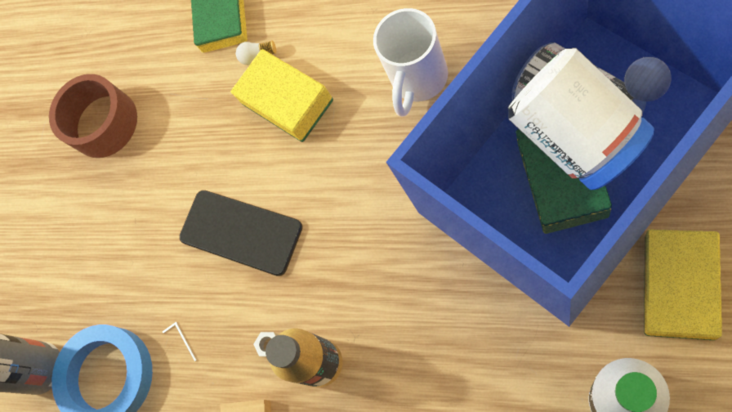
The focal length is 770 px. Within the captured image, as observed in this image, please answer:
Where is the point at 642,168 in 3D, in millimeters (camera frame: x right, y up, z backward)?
(288, 39, -804)

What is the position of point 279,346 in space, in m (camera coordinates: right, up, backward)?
(-0.080, -0.130, -0.718)

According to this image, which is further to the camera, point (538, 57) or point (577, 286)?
point (538, 57)

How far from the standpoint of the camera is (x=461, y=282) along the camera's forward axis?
819 millimetres

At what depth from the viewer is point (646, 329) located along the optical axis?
2.427 ft

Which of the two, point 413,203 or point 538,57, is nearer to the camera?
point 538,57

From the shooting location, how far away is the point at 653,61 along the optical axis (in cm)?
68.6

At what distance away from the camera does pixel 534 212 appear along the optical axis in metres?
0.818

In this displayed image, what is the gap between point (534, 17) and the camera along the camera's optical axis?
0.738 meters

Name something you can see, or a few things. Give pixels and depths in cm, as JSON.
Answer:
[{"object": "bottle", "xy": [629, 388], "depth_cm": 59.6}, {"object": "jar", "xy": [581, 119], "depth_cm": 63.5}, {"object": "phone", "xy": [241, 232], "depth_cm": 88.8}]

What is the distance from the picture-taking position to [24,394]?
0.905 m

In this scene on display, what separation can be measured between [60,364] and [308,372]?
325 mm

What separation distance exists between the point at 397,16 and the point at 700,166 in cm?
35.2

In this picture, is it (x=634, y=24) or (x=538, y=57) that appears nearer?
(x=538, y=57)

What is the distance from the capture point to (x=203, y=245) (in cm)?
89.4

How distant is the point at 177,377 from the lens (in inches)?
34.08

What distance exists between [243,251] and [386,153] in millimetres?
197

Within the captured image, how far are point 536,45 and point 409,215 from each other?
22.5cm
